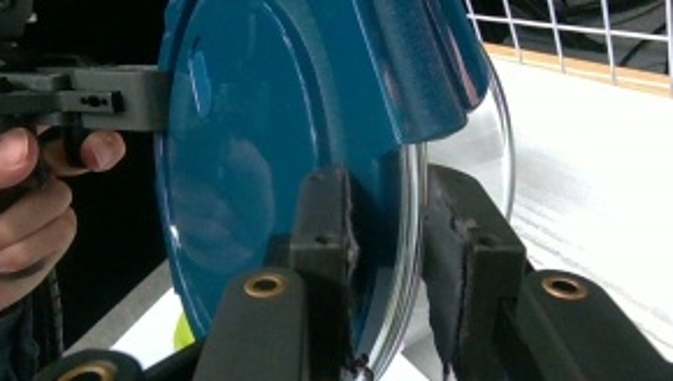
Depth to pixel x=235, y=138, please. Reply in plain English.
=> Roughly 18.6 centimeters from the viewpoint.
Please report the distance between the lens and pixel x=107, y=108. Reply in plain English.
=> I'd estimate 19.3 centimeters.
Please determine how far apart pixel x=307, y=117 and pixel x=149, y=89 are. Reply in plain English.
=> About 9.2 centimeters apart.
